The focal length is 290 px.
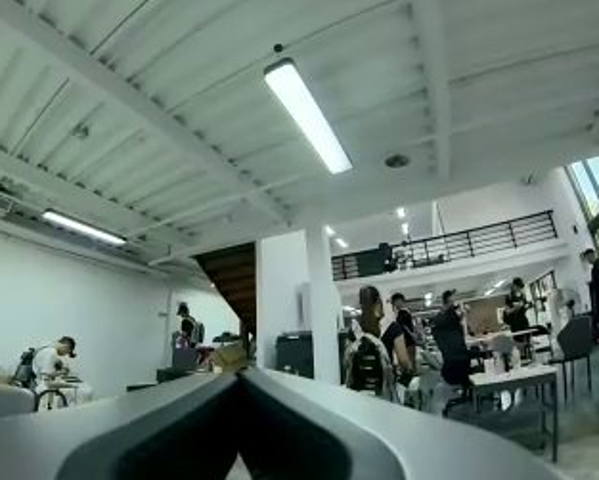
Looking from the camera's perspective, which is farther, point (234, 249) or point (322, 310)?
point (234, 249)

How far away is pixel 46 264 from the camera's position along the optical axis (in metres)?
3.416

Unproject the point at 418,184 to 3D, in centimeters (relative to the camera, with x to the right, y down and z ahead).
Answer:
(135.5, -61.7, 324.2)

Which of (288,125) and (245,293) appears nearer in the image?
(288,125)

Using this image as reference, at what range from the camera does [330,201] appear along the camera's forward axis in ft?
11.809

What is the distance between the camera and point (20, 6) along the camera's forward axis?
884mm

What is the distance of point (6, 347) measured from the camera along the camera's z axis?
2621 mm

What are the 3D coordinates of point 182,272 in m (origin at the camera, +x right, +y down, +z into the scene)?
(-2.153, 0.620, 5.055)

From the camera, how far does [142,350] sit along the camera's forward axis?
15.421 ft

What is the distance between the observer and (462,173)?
3067 millimetres

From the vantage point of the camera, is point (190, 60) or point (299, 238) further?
point (299, 238)

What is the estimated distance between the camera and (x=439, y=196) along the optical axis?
3.131m

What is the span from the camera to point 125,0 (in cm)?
112.6

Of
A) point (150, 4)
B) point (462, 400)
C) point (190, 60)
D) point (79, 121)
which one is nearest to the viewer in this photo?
point (150, 4)

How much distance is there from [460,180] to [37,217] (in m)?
5.648

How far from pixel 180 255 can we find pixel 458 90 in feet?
13.662

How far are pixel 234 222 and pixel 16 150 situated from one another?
9.351 ft

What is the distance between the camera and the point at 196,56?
158.5 cm

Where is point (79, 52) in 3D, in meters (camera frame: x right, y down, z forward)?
(-1.328, -1.207, 1.283)

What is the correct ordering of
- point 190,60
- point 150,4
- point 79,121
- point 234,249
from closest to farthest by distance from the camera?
point 150,4 < point 190,60 < point 79,121 < point 234,249

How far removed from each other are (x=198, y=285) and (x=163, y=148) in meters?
3.521

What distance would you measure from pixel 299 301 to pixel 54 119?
13.367 ft

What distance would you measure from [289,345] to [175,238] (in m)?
2.306
